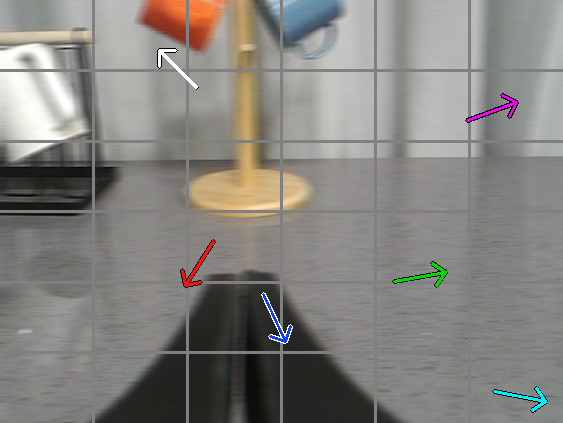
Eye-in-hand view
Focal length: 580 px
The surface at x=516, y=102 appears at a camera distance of 30 inches.
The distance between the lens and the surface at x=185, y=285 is 17 inches.
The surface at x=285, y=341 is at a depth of 3 inches.
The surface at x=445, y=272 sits 19 inches from the camera.
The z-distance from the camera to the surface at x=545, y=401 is 13 inches.
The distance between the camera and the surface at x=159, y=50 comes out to 30 inches.
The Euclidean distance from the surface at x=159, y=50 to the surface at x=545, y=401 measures 24 inches.
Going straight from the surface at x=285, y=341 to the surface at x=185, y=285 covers 14 inches.
